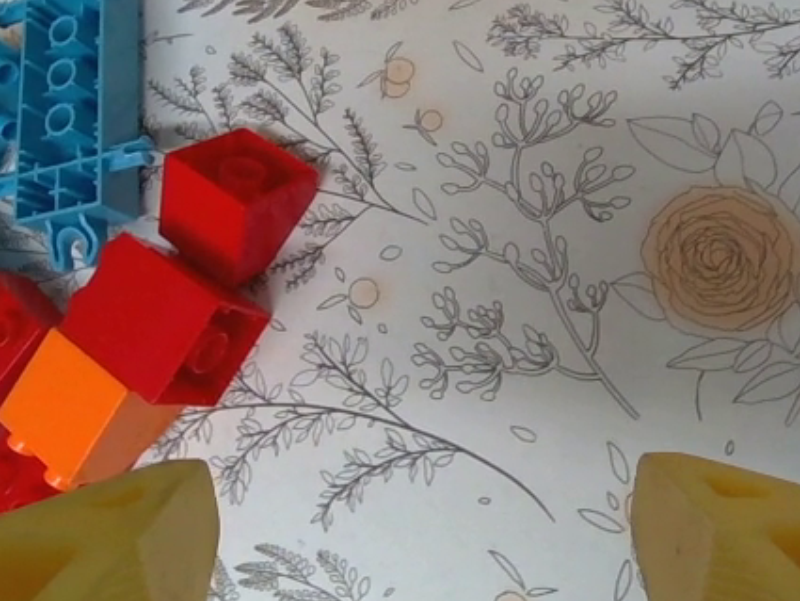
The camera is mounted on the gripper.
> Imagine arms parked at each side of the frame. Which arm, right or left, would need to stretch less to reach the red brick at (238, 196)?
Left
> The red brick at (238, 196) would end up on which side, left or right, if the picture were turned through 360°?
Left
